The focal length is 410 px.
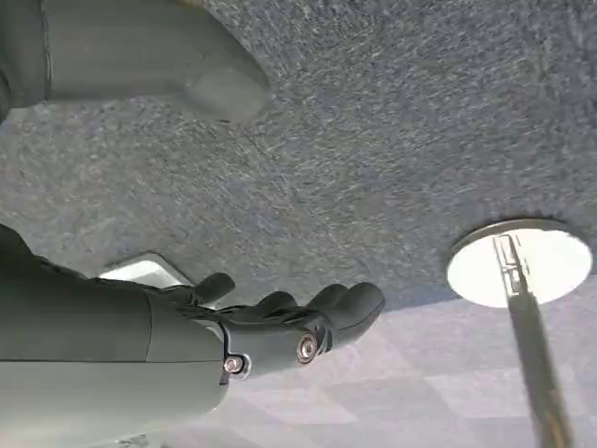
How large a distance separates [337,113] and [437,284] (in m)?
0.539

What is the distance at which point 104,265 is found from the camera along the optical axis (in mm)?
1297

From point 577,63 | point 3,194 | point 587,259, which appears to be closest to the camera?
point 577,63

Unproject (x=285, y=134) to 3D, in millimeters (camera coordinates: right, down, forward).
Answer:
(-27, -181, 822)

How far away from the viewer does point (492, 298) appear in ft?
3.171

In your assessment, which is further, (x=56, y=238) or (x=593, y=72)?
(x=56, y=238)

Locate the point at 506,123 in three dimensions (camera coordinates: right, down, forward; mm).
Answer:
(364, -176, 729)

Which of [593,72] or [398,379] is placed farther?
[398,379]

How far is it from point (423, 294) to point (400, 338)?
0.211m

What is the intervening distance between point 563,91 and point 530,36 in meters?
0.114

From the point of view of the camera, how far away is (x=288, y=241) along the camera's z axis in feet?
3.438

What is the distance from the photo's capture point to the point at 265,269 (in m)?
1.145

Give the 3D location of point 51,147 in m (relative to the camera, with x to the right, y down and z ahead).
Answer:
(-0.612, -0.189, 0.960)

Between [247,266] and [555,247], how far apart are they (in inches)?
29.09

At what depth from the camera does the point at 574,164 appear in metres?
0.762

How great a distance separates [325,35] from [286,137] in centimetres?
21.8

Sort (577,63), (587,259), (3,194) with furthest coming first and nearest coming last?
(3,194)
(587,259)
(577,63)

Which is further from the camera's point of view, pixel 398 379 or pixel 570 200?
pixel 398 379

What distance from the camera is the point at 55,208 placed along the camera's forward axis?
1.133 m

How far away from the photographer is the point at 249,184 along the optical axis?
36.76 inches

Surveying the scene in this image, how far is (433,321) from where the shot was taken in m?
1.145

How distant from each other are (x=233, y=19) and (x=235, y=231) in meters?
0.535

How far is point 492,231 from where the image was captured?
0.876m
